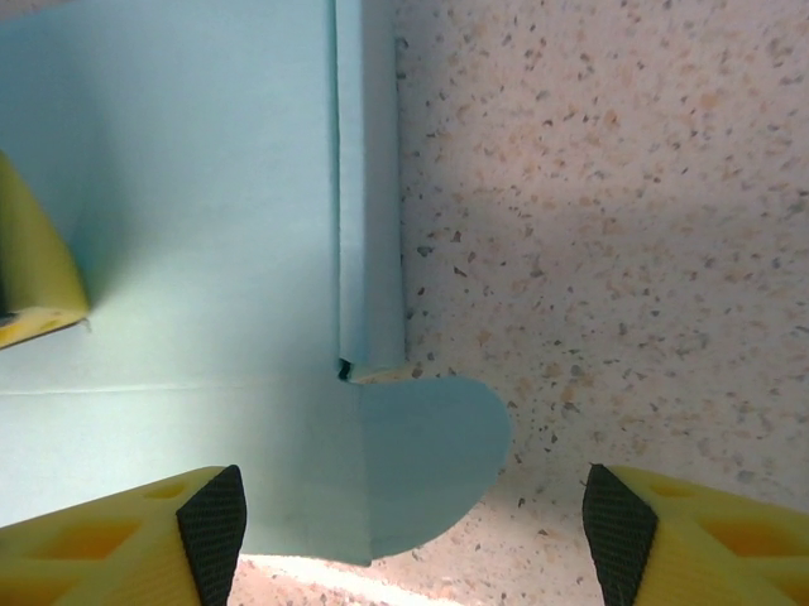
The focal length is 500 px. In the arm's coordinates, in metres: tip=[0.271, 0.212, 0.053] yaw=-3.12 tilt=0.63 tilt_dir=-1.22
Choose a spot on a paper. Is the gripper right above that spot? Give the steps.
Paper: at (191, 253)
Going straight down, the gripper lands at: (425, 479)
Offset right in the image ≈ -0.052 m
Offset up in the image ≈ 0.050 m
Image right, in the arm's axes = (cos(yaw), sin(yaw)) = (cos(-3.12), sin(-3.12)) = (-1.000, -0.022)
Image up, in the arm's axes = (-sin(yaw), cos(yaw)) = (0.022, -1.000)
Move = offset right × image right + offset up × image up = -0.052 × (-1.000, -0.022) + 0.050 × (0.022, -1.000) = (0.053, -0.049) m
Target = tip + move = (0.271, 0.212) + (0.053, -0.049) = (0.324, 0.163) m
Distance to move = √(0.053² + (-0.049)²) = 0.072 m
Lined up (within 0.02 m)? 0.072 ≥ 0.02, so no
